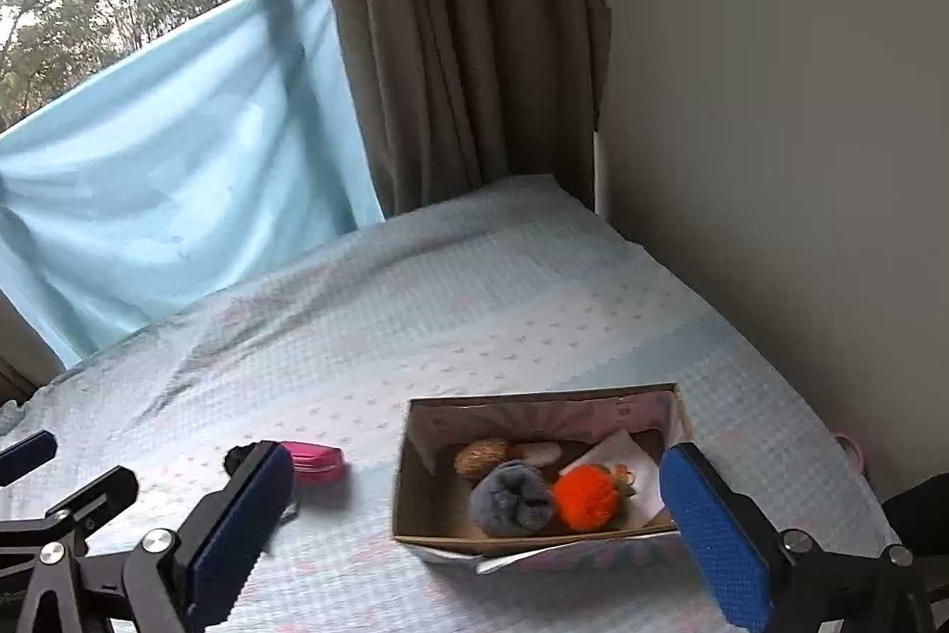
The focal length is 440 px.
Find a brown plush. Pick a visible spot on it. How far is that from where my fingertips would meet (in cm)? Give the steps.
Where the fingertips would meet: at (475, 436), depth ≈ 12.9 cm
Brown plush: at (483, 455), depth ≈ 46.3 cm
Forward = object depth - fingertip depth = 46.3 - 12.9 = 33.4 cm
Right of the fingertips ≈ 1.1 cm
Down from the fingertips ≈ 11.6 cm
Straight-line distance = sqrt(forward^2 + right^2 + down^2) = sqrt(33.4^2 + 1.1^2 + 11.6^2) = 35.4 cm
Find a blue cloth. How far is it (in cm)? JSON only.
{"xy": [175, 150], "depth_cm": 78.4}
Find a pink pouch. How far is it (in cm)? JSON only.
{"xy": [316, 463], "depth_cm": 48.0}
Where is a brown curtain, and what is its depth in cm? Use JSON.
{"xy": [442, 13], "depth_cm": 70.5}
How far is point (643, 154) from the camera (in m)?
0.819
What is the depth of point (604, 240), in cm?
77.1
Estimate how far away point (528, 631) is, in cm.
35.4
